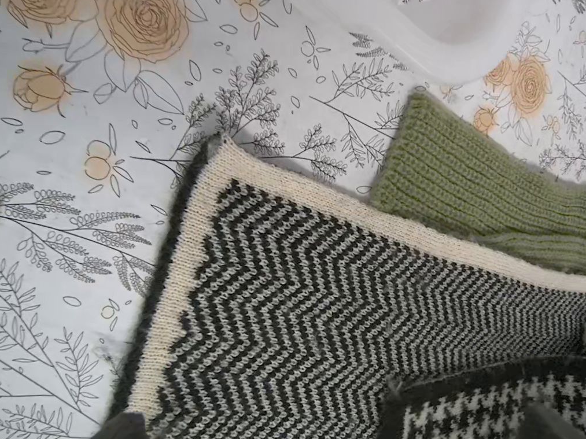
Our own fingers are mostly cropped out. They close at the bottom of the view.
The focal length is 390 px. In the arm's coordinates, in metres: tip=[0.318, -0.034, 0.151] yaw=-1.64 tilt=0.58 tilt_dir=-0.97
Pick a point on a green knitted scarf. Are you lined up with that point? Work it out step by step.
Green knitted scarf: at (548, 198)
Going straight down, the gripper lands at: (214, 274)
Gap right in the image: about 0.280 m
Gap up in the image: about 0.024 m
Image right, in the arm's axes = (cos(yaw), sin(yaw)) = (cos(-1.64), sin(-1.64)) = (-0.069, -0.998)
Image up, in the arm's axes = (-sin(yaw), cos(yaw)) = (0.998, -0.069)
Move = gap right * image right + gap up * image up = 0.280 * (-0.069, -0.998) + 0.024 * (0.998, -0.069) = (0.005, -0.281) m
New position = tip + move = (0.318, -0.034) + (0.005, -0.281) = (0.323, -0.315) m
Length of the move = sqrt(0.005^2 + (-0.281)^2) = 0.281 m
Lined up (within 0.02 m)? 0.281 >= 0.02, so no
